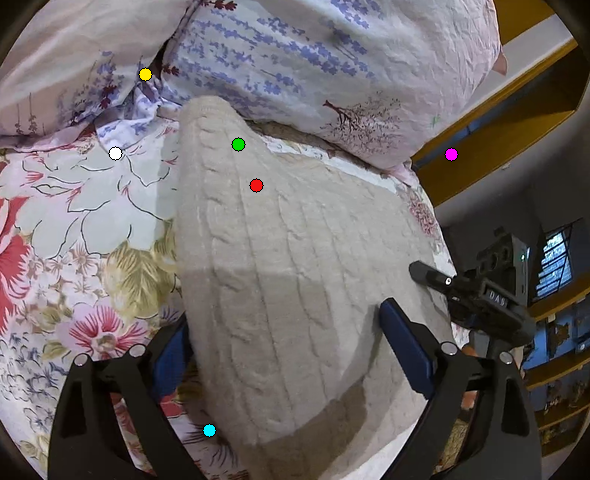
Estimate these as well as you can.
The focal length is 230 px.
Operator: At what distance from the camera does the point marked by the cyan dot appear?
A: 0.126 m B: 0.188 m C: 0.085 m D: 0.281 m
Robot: C
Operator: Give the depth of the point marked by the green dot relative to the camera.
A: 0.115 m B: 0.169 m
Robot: A
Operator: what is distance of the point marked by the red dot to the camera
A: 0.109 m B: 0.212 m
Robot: A
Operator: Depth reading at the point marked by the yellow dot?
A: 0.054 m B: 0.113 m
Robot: B
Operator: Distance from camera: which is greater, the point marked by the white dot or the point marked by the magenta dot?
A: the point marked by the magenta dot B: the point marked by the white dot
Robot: A
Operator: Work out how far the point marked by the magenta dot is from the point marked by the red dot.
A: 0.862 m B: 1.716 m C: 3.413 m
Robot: B
